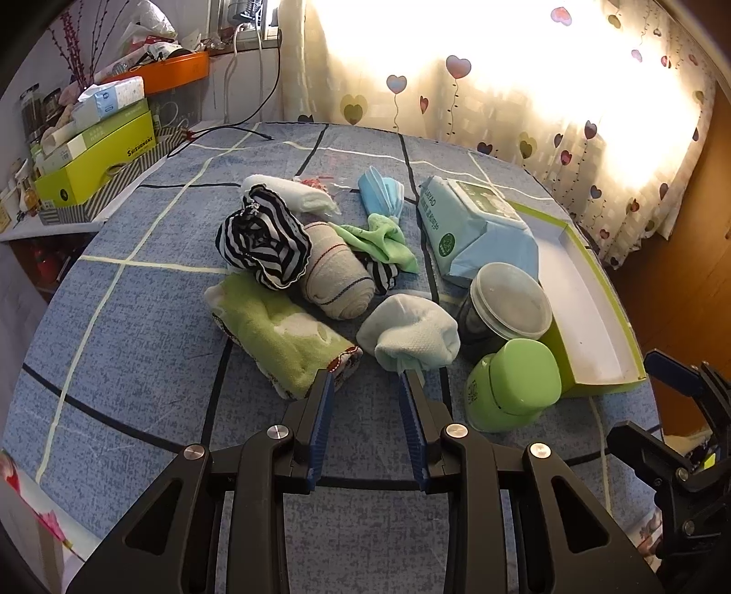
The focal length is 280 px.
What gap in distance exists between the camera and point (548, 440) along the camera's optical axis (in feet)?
0.569

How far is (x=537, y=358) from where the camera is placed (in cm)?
15.4

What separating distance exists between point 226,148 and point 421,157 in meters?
0.360

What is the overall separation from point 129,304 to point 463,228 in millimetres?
321

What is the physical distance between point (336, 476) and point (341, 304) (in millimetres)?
115

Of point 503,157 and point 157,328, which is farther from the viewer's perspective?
point 503,157

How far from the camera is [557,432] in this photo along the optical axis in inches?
7.04

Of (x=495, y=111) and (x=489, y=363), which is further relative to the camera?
(x=495, y=111)

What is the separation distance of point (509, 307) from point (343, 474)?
158 mm

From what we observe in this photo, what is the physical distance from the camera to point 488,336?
186mm

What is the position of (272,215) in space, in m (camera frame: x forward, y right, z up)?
(0.195, -0.068, 0.068)

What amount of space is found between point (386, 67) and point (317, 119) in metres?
0.201

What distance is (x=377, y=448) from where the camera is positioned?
0.163 m

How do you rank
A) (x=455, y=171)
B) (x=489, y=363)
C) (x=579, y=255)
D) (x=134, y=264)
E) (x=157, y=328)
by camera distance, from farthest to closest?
(x=455, y=171) > (x=579, y=255) > (x=134, y=264) > (x=157, y=328) > (x=489, y=363)

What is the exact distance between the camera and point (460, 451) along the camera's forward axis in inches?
2.74

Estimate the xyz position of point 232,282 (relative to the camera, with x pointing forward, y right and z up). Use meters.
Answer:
(0.184, -0.093, 0.017)

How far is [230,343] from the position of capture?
193 millimetres

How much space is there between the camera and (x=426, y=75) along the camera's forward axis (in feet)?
1.592

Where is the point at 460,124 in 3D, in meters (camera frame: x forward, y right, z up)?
(0.579, 0.249, 0.465)

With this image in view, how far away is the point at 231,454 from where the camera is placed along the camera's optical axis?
0.070 m

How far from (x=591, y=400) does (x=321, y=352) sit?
265mm

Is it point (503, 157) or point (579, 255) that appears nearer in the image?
point (579, 255)

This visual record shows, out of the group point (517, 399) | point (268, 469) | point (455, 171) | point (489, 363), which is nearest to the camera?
point (268, 469)
